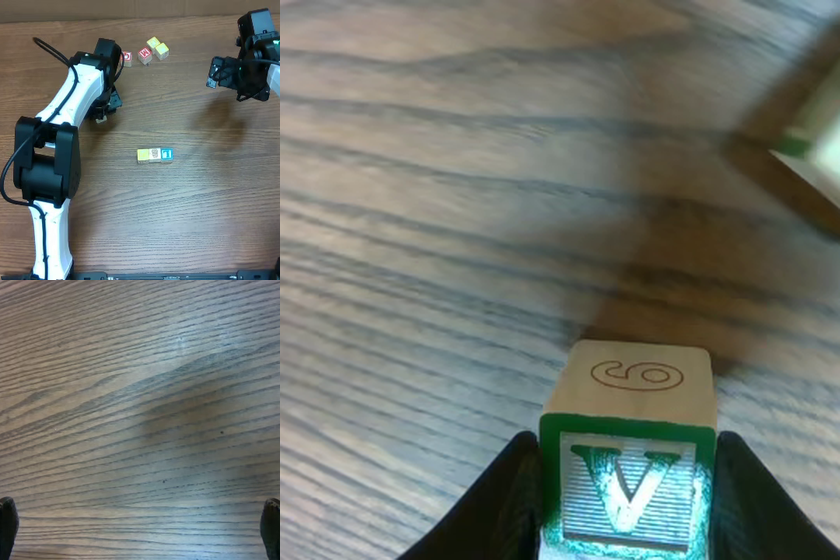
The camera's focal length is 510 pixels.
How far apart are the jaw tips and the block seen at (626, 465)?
1.4 centimeters
